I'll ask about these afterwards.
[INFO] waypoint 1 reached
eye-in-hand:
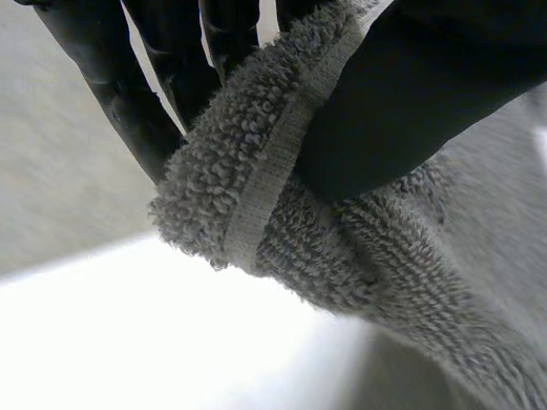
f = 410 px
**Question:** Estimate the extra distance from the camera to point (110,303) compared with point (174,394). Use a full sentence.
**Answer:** Along the optical axis, point (110,303) is offset behind point (174,394) by 187 millimeters.

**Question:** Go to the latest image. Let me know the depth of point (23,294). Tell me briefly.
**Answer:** Point (23,294) has a depth from the camera of 605 millimeters.

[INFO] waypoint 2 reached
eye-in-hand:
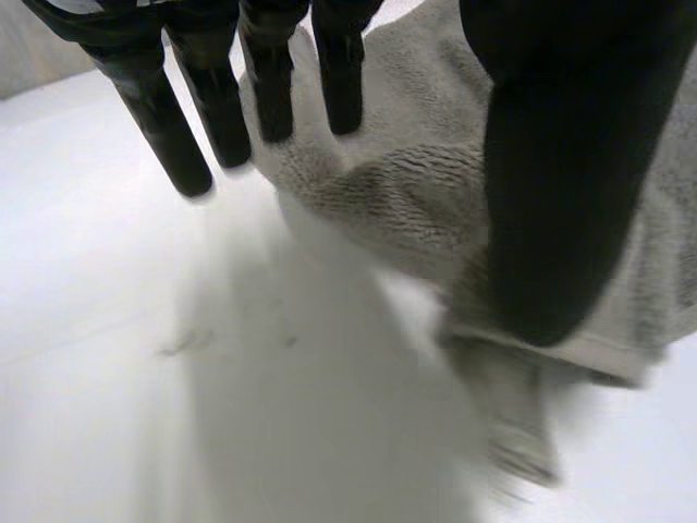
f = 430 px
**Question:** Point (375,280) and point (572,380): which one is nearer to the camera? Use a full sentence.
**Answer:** When point (375,280) and point (572,380) are compared by distance to the camera, the closer is point (572,380).

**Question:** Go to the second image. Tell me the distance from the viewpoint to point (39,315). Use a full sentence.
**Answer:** Relative to the camera, point (39,315) sits at a depth of 234 millimeters.

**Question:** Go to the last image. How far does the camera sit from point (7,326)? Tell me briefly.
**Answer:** Point (7,326) appears at a camera distance of 233 millimeters.

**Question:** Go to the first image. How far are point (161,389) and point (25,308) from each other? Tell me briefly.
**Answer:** The estimated distance from point (25,308) to point (161,389) is 325 millimeters.

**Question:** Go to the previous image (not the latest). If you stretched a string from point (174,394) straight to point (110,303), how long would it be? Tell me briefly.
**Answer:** The 3D distance between point (174,394) and point (110,303) comes to 225 millimeters.

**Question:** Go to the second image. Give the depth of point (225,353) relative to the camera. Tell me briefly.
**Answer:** The distance between the lens and point (225,353) is 188 millimeters.

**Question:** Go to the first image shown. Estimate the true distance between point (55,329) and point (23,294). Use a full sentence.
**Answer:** Measured point to point, point (55,329) and point (23,294) are 170 millimeters apart.

